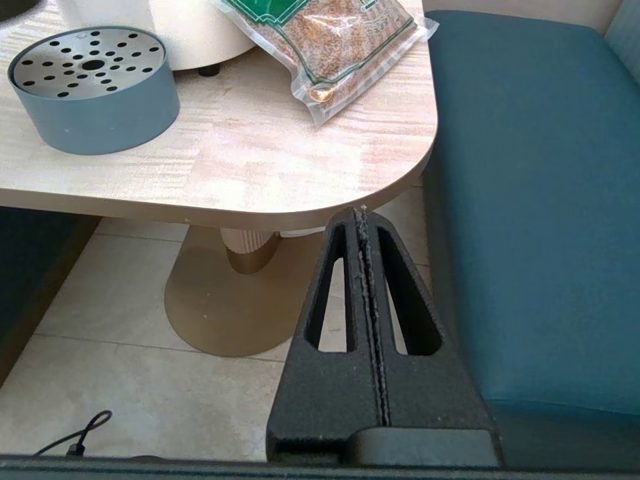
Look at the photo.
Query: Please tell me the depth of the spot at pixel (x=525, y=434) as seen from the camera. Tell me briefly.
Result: About 59.5 cm from the camera.
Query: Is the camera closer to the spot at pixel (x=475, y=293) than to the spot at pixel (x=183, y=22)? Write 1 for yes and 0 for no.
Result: 0
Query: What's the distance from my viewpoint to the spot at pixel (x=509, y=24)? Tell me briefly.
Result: Around 113.0 cm.
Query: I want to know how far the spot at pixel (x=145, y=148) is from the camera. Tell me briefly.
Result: Roughly 34.7 cm from the viewpoint.
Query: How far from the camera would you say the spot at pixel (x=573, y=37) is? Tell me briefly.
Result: 108.5 cm or so.
